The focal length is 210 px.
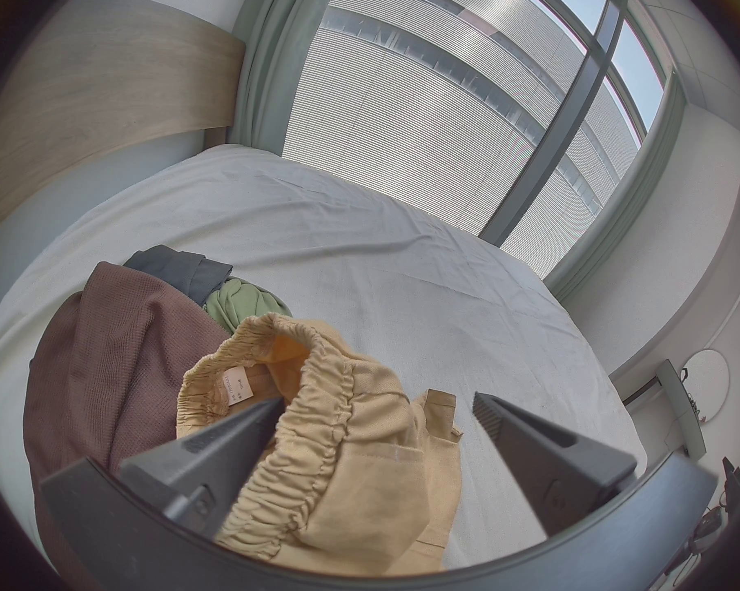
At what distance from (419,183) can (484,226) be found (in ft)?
1.867

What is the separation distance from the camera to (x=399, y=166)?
1.005m

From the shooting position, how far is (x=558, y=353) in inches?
20.64

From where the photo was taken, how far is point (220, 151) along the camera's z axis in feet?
2.027

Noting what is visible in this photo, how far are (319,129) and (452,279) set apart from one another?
0.932 m

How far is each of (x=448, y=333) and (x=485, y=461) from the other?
22.6 cm

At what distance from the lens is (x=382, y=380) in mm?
106

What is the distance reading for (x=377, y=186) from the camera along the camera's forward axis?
41.87 inches

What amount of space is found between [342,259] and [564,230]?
173.6 centimetres

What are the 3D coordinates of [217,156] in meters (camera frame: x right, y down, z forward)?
(-0.555, -0.500, 0.575)

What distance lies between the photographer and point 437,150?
3.127 feet

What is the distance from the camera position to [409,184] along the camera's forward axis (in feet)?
3.517

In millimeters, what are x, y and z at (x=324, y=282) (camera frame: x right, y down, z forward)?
(-76, -22, 350)

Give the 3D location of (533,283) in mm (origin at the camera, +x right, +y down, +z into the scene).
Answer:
(909, -66, 996)

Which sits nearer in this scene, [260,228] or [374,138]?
[260,228]

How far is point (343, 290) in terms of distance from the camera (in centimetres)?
35.4

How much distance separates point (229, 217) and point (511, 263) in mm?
1309

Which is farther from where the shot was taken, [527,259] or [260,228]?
[527,259]

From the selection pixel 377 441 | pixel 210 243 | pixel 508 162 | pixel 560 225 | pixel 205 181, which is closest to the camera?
pixel 377 441

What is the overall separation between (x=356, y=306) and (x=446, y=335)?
176 millimetres

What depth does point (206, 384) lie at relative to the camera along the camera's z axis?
131 millimetres

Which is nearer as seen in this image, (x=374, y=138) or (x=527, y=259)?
(x=374, y=138)

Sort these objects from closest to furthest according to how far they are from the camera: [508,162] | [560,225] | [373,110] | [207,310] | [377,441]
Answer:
[377,441]
[207,310]
[373,110]
[508,162]
[560,225]
